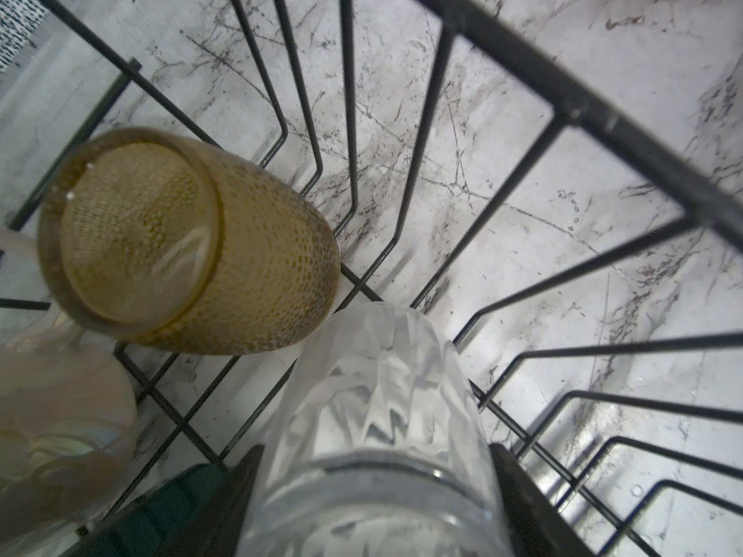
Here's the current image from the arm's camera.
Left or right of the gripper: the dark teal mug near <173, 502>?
left
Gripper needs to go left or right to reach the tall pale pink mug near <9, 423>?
left
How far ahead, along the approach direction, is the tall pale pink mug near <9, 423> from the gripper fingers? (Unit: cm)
~1.3cm
